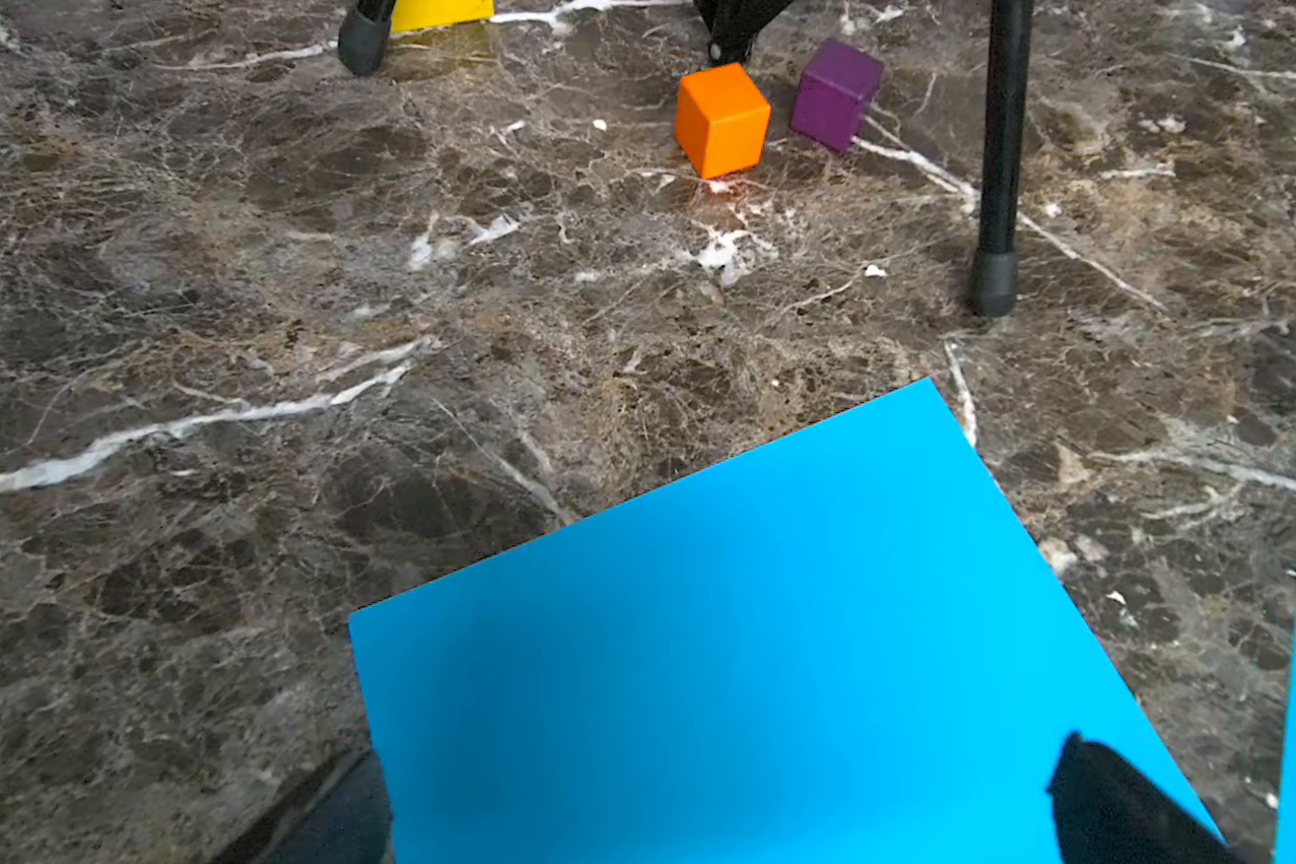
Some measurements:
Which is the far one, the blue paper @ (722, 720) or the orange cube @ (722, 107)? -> The orange cube is further.
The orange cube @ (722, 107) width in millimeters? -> Probably around 43 millimeters.
